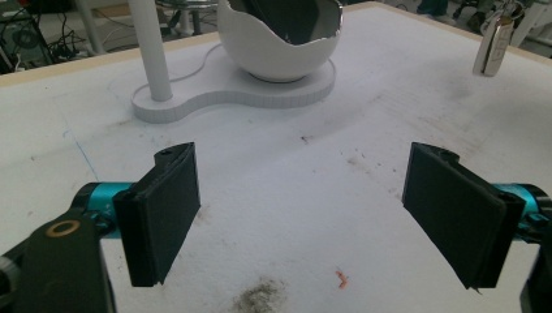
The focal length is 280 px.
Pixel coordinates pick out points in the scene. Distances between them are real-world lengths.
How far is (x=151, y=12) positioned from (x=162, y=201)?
0.701 ft

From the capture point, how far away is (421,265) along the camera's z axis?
0.612ft

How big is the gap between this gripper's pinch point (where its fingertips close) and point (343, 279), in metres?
0.100

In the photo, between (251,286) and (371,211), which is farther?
(371,211)

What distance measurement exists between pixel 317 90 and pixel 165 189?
0.267 meters

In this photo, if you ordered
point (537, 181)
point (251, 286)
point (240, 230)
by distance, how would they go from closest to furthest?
point (251, 286) → point (240, 230) → point (537, 181)

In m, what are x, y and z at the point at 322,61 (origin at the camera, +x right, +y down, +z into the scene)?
(0.051, -0.101, 0.304)

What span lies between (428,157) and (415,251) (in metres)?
0.130

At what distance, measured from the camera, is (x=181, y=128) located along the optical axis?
10.64 inches

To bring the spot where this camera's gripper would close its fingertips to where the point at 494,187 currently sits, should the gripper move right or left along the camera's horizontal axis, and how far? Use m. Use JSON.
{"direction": "right", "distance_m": 0.048}

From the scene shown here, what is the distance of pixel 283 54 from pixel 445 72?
0.956 feet

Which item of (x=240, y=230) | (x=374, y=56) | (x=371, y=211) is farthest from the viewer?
(x=374, y=56)

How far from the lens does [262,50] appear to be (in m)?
0.271

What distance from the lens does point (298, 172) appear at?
24.0 centimetres

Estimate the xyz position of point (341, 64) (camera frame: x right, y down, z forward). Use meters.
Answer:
(0.096, -0.131, 0.405)

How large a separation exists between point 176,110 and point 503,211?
0.861 ft

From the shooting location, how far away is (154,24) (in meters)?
0.236

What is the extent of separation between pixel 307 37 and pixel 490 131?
0.757 feet

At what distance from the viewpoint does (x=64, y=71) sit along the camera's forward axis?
33.1cm

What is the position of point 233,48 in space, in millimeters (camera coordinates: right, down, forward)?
(-42, -109, 287)

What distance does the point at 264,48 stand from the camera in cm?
26.9

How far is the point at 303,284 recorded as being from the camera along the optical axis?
17.1 cm

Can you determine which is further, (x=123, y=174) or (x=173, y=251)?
(x=123, y=174)

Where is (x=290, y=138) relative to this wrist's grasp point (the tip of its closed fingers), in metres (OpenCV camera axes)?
(0.005, -0.023, 0.160)

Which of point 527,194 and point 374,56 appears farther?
point 374,56

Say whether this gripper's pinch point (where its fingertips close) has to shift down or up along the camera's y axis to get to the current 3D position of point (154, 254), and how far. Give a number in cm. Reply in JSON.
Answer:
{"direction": "down", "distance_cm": 1.9}

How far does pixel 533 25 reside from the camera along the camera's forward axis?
1887 millimetres
